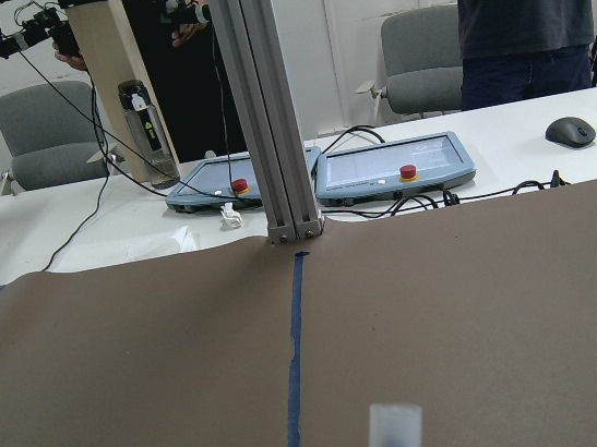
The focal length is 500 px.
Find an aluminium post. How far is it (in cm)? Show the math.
Position in the image: (269, 113)
Opposite edges: (241, 119), (294, 107)
Size in the image = √((294 − 241)² + (119 − 107)²) = 54 px
Actual size ≈ 5.9 cm
Distance = focal length × actual size ÷ size in the image = 500 × 5.9 ÷ 54 = 54.6 cm
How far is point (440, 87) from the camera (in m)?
2.188
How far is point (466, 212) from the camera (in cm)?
63.3
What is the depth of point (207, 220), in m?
0.978
